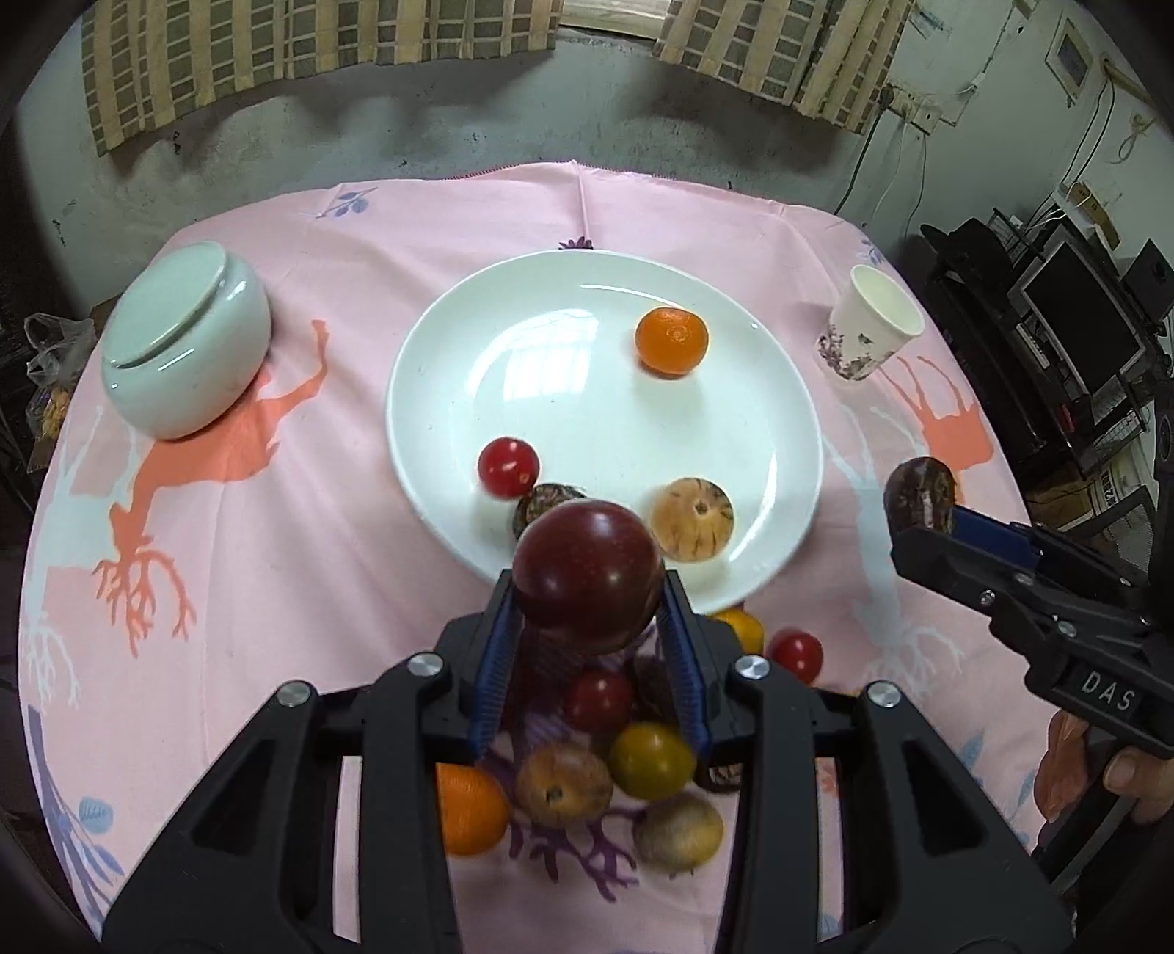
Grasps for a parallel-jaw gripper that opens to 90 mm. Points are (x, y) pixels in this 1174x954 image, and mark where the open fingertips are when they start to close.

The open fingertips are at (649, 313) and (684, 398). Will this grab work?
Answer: Yes

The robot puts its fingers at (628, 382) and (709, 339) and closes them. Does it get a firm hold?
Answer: Yes

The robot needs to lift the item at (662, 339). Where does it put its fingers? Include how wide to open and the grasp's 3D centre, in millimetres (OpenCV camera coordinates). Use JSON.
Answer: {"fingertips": [[621, 350], [708, 362]], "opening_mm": 59, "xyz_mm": [52, -72, 284]}

